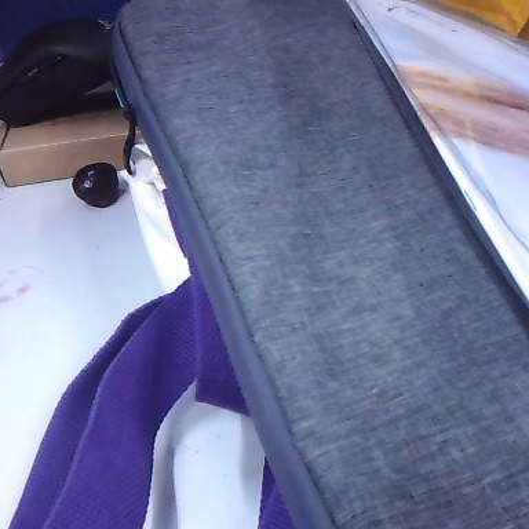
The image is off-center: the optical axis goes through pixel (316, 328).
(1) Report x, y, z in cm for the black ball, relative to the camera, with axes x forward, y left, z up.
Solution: [41.2, 14.5, 9.6]
